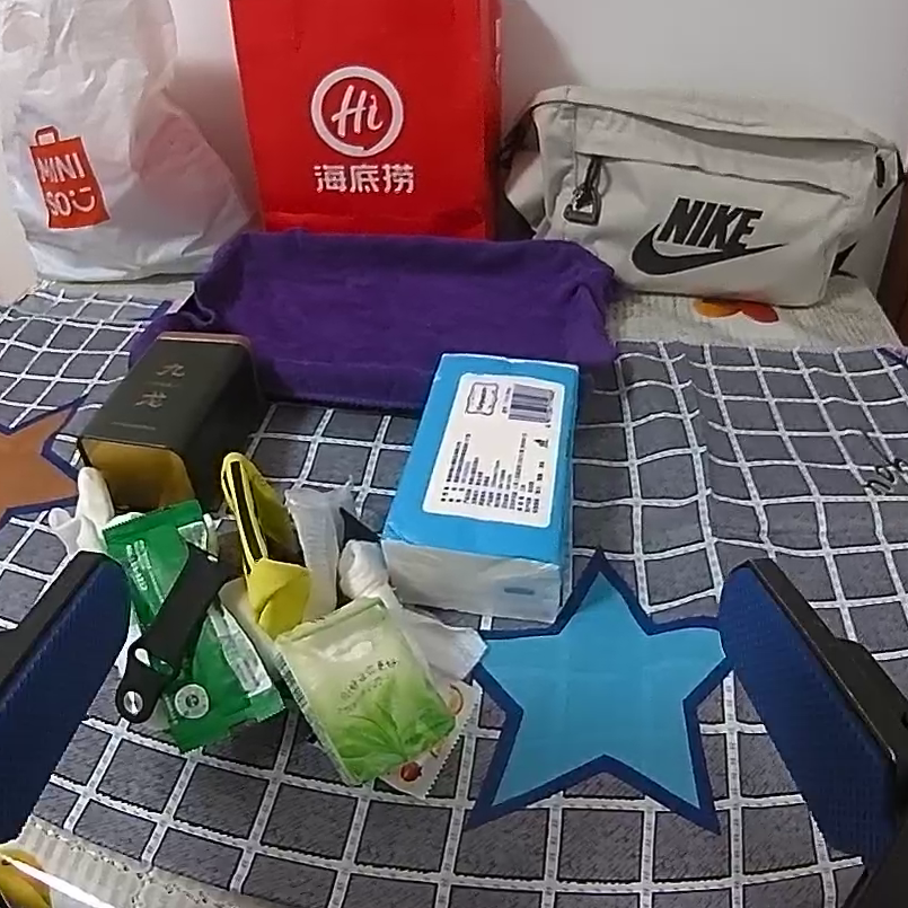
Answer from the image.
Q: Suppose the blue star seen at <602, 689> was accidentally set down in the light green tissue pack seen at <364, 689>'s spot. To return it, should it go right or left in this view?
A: Right.
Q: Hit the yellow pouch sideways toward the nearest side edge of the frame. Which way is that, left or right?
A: Left.
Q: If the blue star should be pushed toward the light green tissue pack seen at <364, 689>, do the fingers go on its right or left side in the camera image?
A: Right.
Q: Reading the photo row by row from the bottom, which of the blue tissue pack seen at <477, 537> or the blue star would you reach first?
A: The blue star.
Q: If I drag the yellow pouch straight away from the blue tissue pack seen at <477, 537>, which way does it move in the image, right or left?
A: Left.
